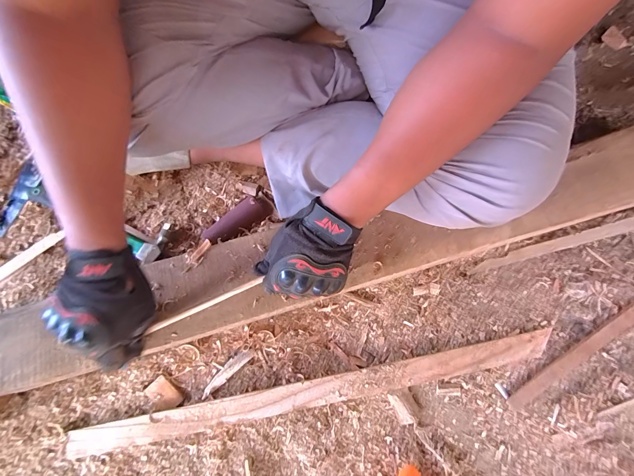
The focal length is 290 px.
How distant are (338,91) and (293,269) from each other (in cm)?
28.3

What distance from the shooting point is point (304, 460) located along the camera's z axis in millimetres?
424

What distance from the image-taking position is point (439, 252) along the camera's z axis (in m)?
0.435

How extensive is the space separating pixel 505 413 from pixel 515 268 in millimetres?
223

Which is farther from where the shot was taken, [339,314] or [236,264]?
[339,314]

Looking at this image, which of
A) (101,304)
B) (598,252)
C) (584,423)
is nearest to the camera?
(101,304)

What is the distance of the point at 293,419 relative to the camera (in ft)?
1.451

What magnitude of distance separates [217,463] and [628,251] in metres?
0.728

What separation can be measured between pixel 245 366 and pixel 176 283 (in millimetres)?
167

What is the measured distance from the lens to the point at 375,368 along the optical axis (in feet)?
1.465

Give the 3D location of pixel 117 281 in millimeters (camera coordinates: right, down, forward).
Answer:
(-219, 48, 316)

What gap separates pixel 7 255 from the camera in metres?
0.469

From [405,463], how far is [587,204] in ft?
1.537

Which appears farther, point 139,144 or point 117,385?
point 117,385

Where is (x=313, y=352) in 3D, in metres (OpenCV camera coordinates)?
(-0.006, 0.183, 0.468)

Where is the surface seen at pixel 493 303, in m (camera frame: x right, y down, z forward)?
(0.285, 0.106, 0.481)

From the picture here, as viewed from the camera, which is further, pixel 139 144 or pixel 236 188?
pixel 236 188

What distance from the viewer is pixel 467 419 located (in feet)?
1.449

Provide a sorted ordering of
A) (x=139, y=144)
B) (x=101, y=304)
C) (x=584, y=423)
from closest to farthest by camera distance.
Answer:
1. (x=101, y=304)
2. (x=139, y=144)
3. (x=584, y=423)

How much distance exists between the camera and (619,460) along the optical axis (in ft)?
1.372

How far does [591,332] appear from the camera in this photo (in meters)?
0.454

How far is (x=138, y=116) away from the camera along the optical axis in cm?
33.4

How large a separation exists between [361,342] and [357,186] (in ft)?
0.894
